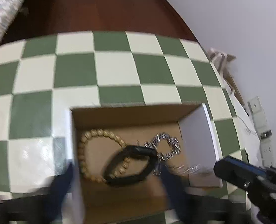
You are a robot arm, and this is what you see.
Can you measure the spot at <95, 49> to the green-and-white checkered counter at <74, 69>?
[A] 6.4 cm [B] 3.7 cm
Answer: [A]
Could you figure out which of the spot at <97, 68> and the spot at <24, 6> is farther away?
[A] the spot at <97, 68> [B] the spot at <24, 6>
Answer: [B]
hey which is further back, the green-and-white checkered counter at <74, 69> or the spot at <173, 1>
[A] the spot at <173, 1> [B] the green-and-white checkered counter at <74, 69>
Answer: [A]
How much more remote from the camera is the spot at <174, 69> than the spot at <95, 49>?
[A] 2.0 cm [B] 4.1 cm [C] 8.5 cm
Answer: [B]
Roughly how far is the spot at <97, 68> from the spot at <174, 69> in the actual scene?
[A] 16.1 cm [B] 9.0 cm [C] 5.1 cm [D] 2.8 cm
Answer: [A]
Range to the spot at <9, 175>?
[A] 7.6 cm [B] 14.3 cm
Answer: [B]
